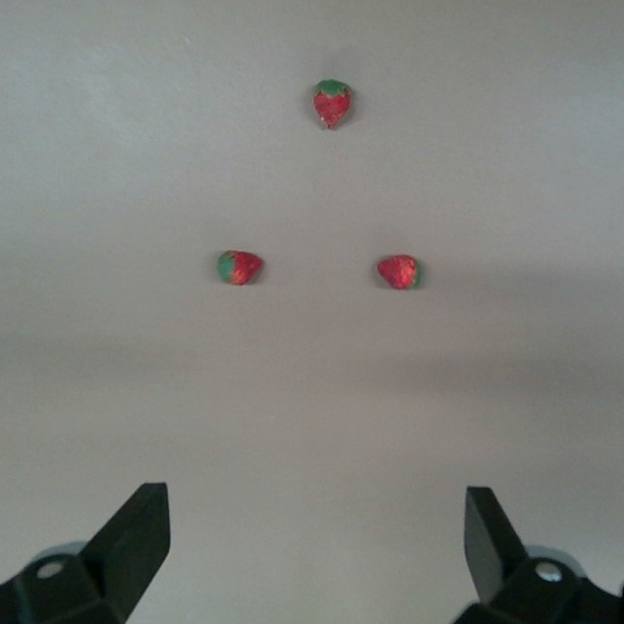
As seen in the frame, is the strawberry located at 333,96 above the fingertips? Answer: yes
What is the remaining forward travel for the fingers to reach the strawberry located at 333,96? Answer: 26.6 centimetres
